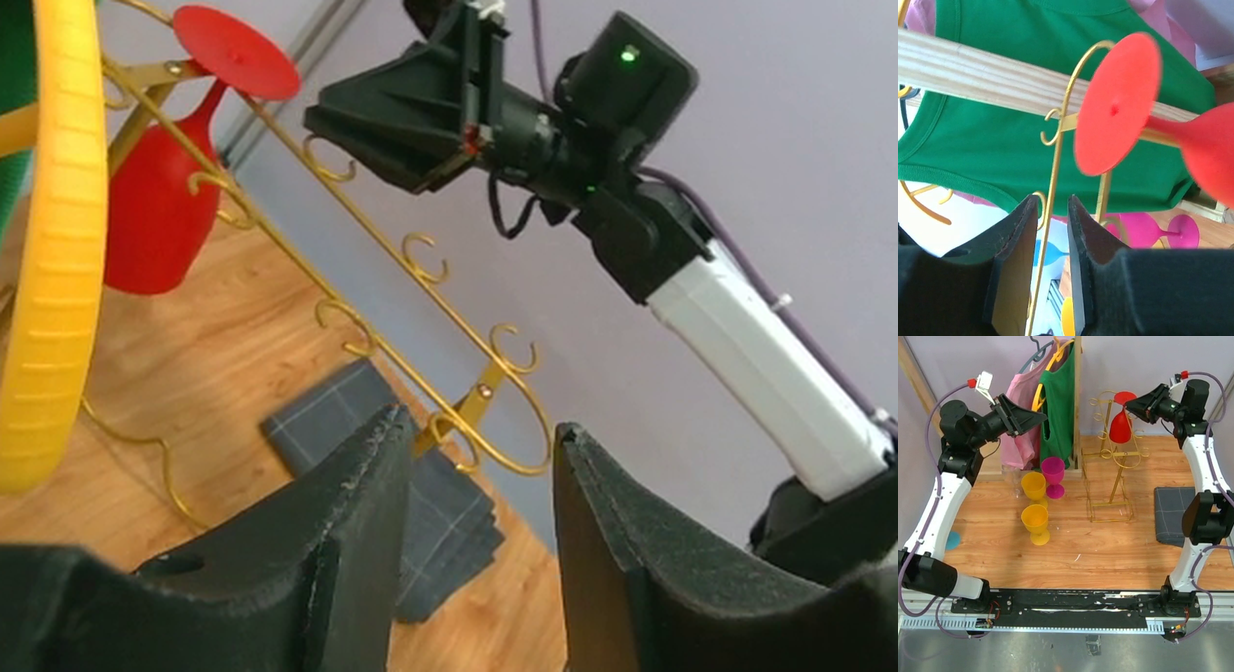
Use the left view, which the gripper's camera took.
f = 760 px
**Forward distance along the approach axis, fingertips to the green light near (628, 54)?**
About 35.1 centimeters, forward only.

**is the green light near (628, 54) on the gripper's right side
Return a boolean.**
True

